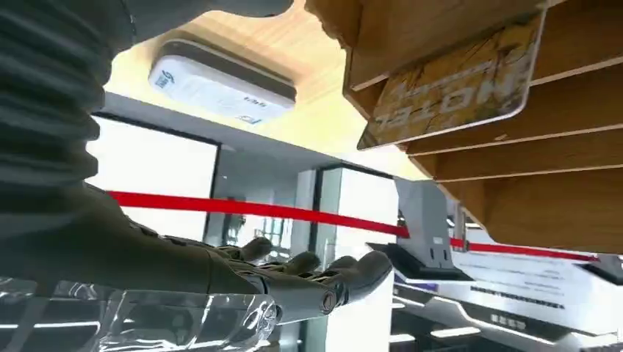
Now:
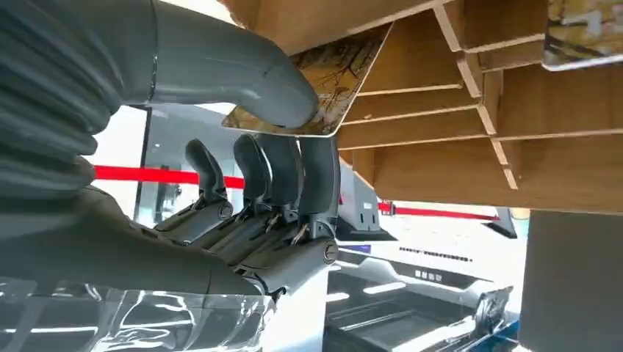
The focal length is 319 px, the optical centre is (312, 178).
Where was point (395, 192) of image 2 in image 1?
[520, 234]
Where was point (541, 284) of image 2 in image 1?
out of view
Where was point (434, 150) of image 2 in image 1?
[577, 181]
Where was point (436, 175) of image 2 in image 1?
[583, 214]
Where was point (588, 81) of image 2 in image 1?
out of view
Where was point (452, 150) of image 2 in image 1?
[607, 181]
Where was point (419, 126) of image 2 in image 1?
[575, 149]
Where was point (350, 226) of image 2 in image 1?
[419, 262]
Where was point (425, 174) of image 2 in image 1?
[564, 212]
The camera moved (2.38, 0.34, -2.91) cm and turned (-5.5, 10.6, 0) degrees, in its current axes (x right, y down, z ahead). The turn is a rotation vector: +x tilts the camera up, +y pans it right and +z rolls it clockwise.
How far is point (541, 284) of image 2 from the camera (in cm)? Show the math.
Same point in image 1: out of view, so can't triangulate
Estimated depth ~ 22.7 cm
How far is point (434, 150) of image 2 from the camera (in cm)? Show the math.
Same point in image 1: (577, 181)
Lens distortion: small
Without the rotation = (577, 181) rotated by (5.5, -10.6, 0) degrees = (490, 152)
Parallax in x = 490 - 434 = 56 px
Pixels from centre = 490 - 312 = 178 px
Depth = (focal length * move right - pixels from centre * move ahead) / parallax = (319 * 2.38 - 178 * (-2.91)) / 56 = (759.22 - (-517.98)) / 56 = 1277.2 / 56 = 22.8 cm
